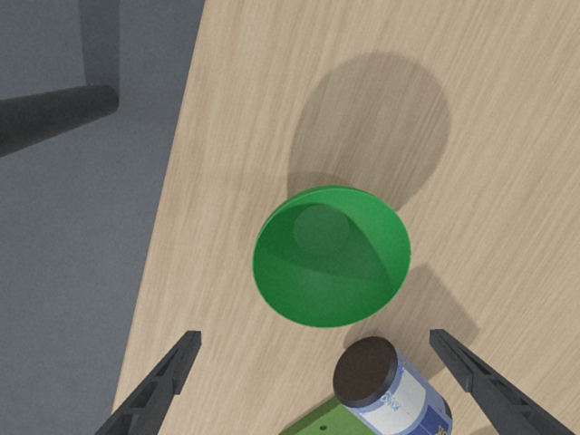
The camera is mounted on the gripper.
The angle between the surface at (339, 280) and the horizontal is 53°.
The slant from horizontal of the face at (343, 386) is 90°.
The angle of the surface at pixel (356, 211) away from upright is 42°.
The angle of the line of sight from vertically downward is 24°.
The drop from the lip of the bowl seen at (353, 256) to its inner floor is 0.059 m.
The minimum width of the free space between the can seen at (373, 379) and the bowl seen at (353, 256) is 0.069 m.
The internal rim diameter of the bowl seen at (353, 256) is 0.118 m.
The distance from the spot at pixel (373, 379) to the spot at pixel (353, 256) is 0.113 m.
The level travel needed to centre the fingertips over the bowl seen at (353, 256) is 0.062 m.
